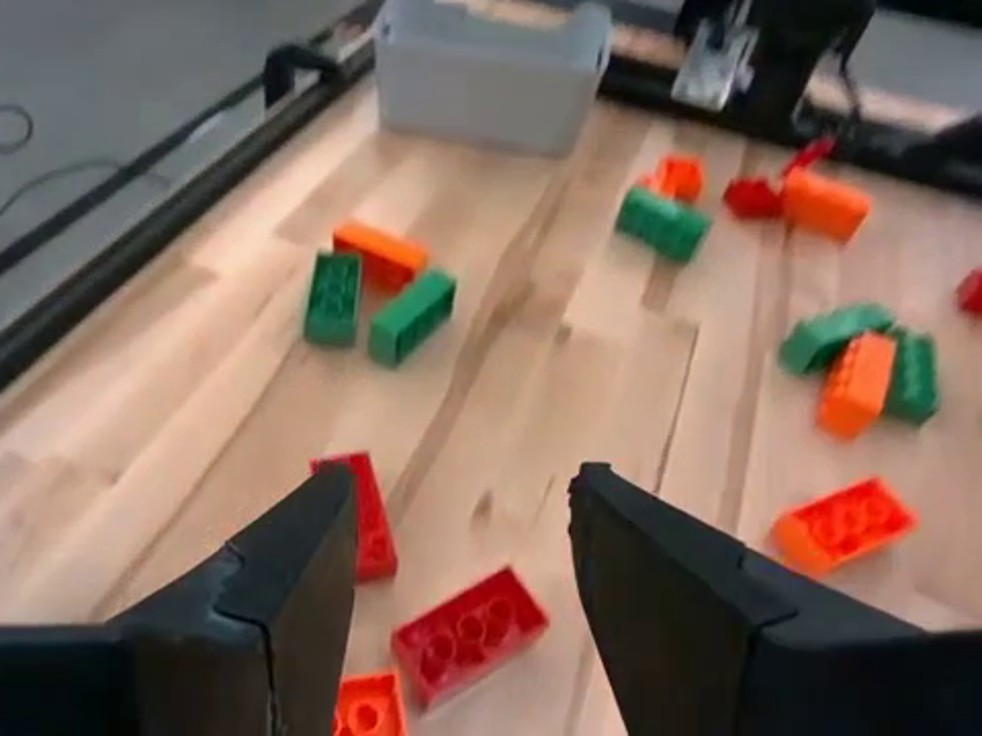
Question: If a cover slid in from the right edge of the image, would the red block at (487, 622) be hidden before or after the orange block at (852, 405)?
Answer: after

Question: Numbering the items starting from the image's left edge, which gets number 1, the orange block at (852, 405) or the green block at (414, 313)?
Answer: the green block

